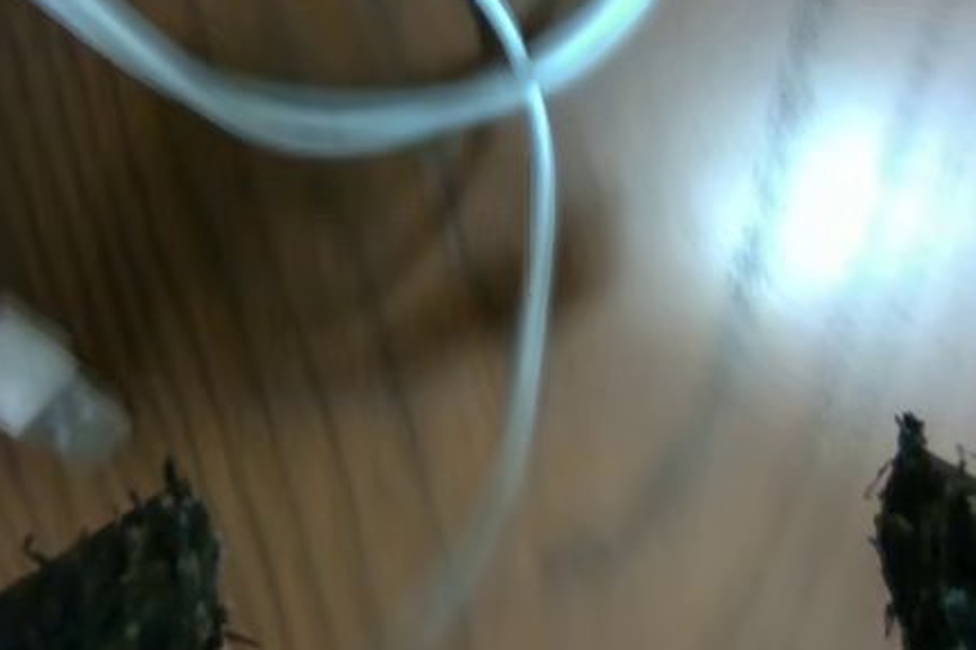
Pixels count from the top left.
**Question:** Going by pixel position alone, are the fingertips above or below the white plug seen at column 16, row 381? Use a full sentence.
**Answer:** In the picture, the fingertips are below the white plug seen at column 16, row 381.

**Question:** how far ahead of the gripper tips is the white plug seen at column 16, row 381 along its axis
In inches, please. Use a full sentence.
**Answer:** Counting only the direction the gripper points, the white plug seen at column 16, row 381 is ahead of the jaw tips by 1.2 in.

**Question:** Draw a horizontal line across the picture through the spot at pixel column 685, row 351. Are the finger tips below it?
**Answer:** Yes.

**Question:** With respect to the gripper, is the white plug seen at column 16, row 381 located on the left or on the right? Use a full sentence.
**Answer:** To line up with the white plug seen at column 16, row 381, the gripper must shift left.

